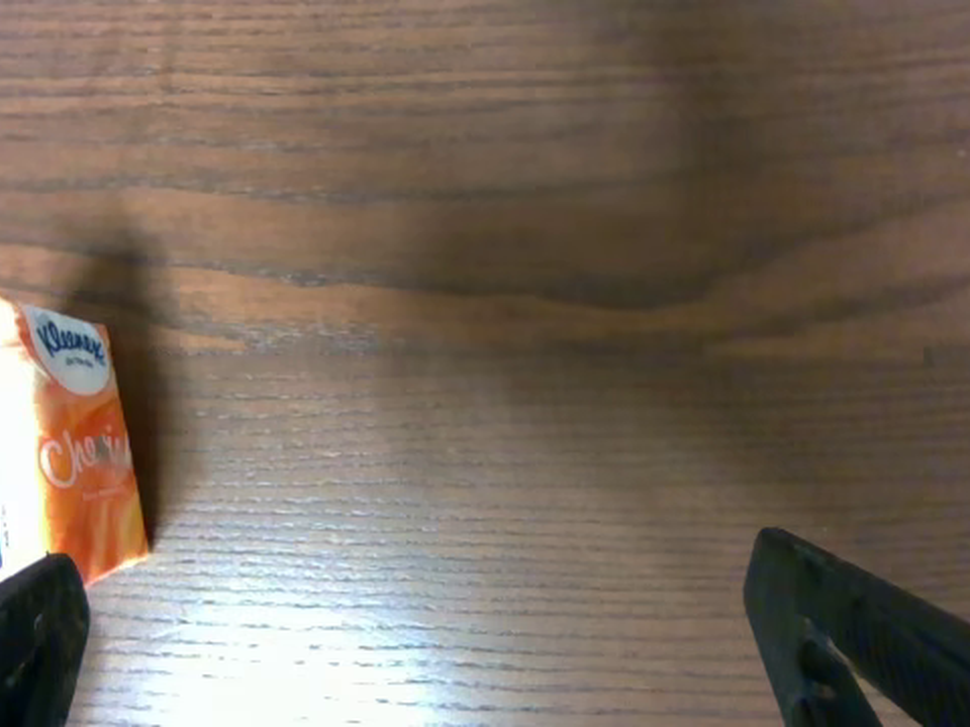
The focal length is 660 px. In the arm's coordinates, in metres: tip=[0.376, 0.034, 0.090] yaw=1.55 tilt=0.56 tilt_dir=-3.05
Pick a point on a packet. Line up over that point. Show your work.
Packet: pixel (27, 412)
Spot straight below the gripper: (424, 523)
Error right in the image: about -0.093 m
Error up in the image: about 0.030 m
Image right, in the arm's axes = (cos(yaw), sin(yaw)) = (cos(1.55), sin(1.55)) = (0.021, 1.000)
Image up, in the arm's axes = (-sin(yaw), cos(yaw)) = (-1.000, 0.021)
Move = error right * image right + error up * image up = -0.093 * (0.021, 1.000) + 0.030 * (-1.000, 0.021) = (-0.032, -0.092) m
New position = tip + move = (0.376, 0.034) + (-0.032, -0.092) = (0.344, -0.058) m
Length of the move = sqrt((-0.032)^2 + (-0.092)^2) = 0.097 m
Already lined up (within 0.02 m)? 0.097 >= 0.02, so no
